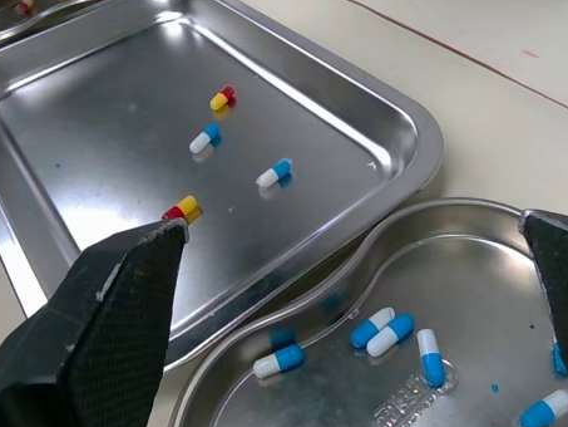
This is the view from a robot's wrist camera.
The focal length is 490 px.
Please identify which of pixel (369, 298) and pixel (408, 59) is nearest the camera. pixel (369, 298)
Roughly how far is pixel (507, 271) from pixel (212, 98) in the actual scene? (in mm) 213 millimeters
Between pixel (408, 59) and pixel (230, 399), what's the distance? (in mm) 242 millimeters
distance from camera to pixel (230, 399)? (in mm) 188 millimeters
If I'm looking through this camera, how far away is pixel (151, 344)? (in mm) 81 millimeters
what is distance of pixel (507, 271) to the camera
(in mm) 206 millimeters
Estimate, in the real 3D scene, the distance from pixel (151, 344) to pixel (369, 298). (in mm) 141 millimeters
Tell me the distance between the camera and pixel (553, 33). (in mm) 319 millimeters
